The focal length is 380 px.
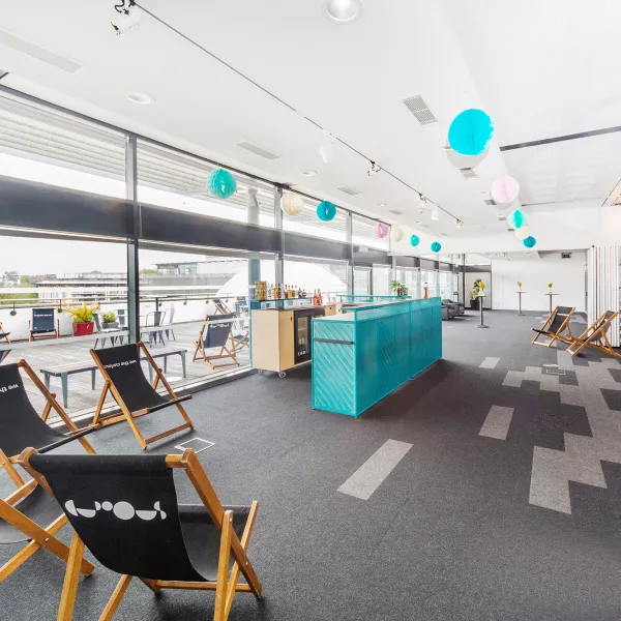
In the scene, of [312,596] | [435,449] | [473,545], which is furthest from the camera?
[435,449]

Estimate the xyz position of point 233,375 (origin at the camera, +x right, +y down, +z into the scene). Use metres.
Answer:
(-1.21, 1.02, 5.94)

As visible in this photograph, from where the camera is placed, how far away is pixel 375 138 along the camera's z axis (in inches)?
176

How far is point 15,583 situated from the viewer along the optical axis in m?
1.92

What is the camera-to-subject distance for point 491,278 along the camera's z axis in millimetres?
19203

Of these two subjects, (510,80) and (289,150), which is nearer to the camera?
(510,80)

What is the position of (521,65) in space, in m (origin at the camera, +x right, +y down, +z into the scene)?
(1.74, -2.03, 3.12)

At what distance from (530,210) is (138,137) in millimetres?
9335

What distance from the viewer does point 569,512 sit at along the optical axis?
7.86 ft

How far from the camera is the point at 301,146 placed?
185 inches

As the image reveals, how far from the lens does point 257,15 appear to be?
2.43 metres

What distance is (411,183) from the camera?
6438mm

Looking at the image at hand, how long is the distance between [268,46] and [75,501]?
301 cm

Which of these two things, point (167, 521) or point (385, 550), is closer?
point (167, 521)

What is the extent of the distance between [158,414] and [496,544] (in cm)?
359

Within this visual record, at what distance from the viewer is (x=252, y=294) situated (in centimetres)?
675

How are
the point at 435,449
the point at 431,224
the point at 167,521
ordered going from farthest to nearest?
the point at 431,224 → the point at 435,449 → the point at 167,521

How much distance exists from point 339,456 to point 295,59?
3217 mm

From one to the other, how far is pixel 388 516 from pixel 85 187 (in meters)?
4.29

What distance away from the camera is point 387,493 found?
265 centimetres

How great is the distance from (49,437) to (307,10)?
344 centimetres

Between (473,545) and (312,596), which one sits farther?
(473,545)

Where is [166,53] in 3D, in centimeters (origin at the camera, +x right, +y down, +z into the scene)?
(-108, -192, 281)
